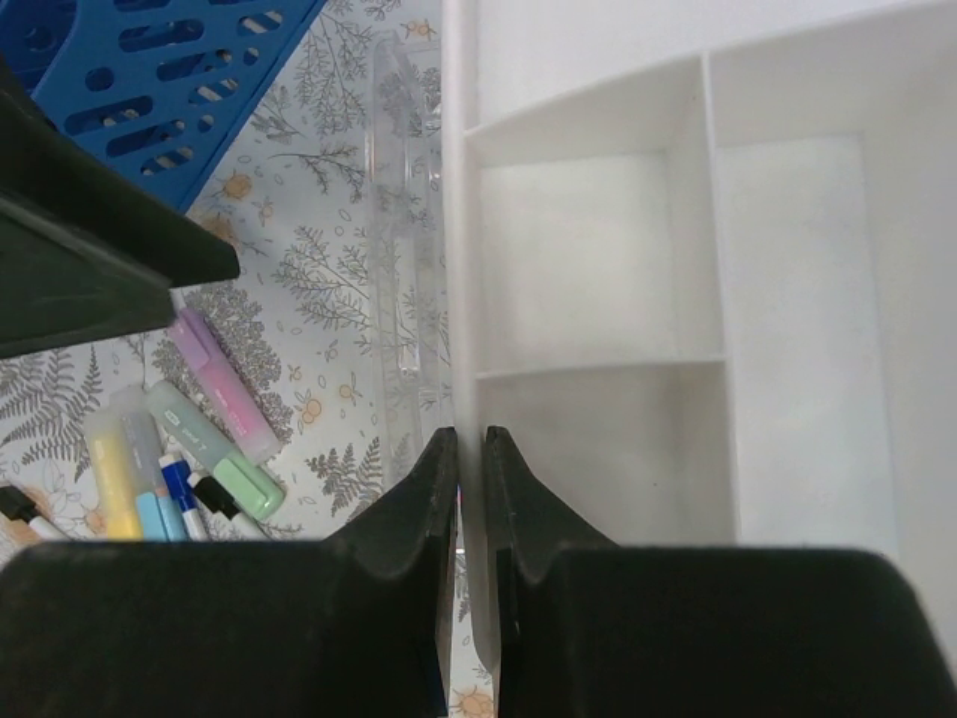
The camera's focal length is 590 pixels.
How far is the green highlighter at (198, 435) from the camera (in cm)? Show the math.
True size ≈ 12.1 cm
Edge pixels: (151, 388), (275, 512)
Size in the image = √((275 − 151)² + (512 − 388)²) = 175 px
Depth = focal length × true size ÷ size in the image = 590 × 12.1 ÷ 175 = 40.8 cm
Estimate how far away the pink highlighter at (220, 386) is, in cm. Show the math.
True size ≈ 2.4 cm
Edge pixels: (206, 396), (237, 377)
Size in the image = √((237 − 206)² + (396 − 377)²) = 36 px
Depth = focal length × true size ÷ size in the image = 590 × 2.4 ÷ 36 = 39.3 cm
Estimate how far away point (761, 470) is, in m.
0.165
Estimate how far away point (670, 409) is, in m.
0.163
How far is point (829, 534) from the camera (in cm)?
16.4
